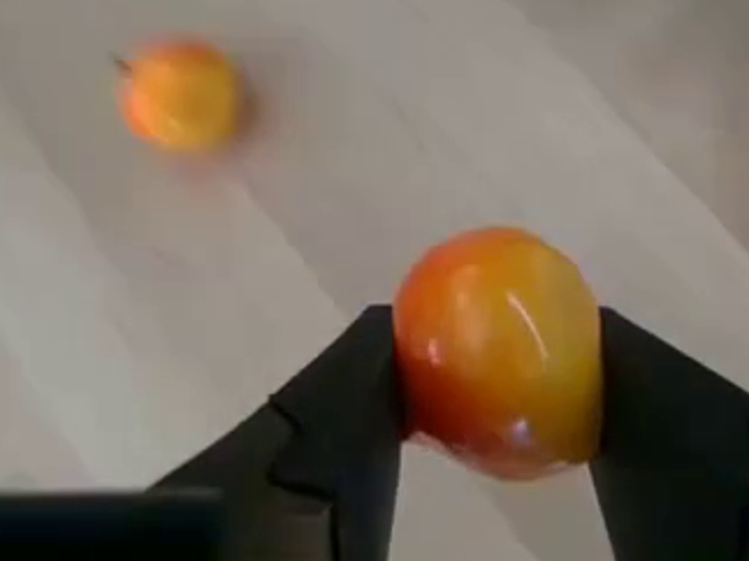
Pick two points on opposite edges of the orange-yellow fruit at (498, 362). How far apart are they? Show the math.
Real span ≈ 3.0 cm
Edges: (491, 228), (505, 475)
Span in the image = √((505 − 491)² + (475 − 228)²) = 247 px
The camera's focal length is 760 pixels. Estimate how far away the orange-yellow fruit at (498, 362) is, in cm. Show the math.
Depth = focal length × real span ÷ span in the image = 760 × 3.0 ÷ 247 = 9.2 cm
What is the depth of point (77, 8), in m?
0.243
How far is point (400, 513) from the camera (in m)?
0.205
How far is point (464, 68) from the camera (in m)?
0.213
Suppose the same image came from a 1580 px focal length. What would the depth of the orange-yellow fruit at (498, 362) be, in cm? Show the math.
Depth = focal length × real span ÷ span in the image = 1580 × 3.0 ÷ 247 = 19.2 cm
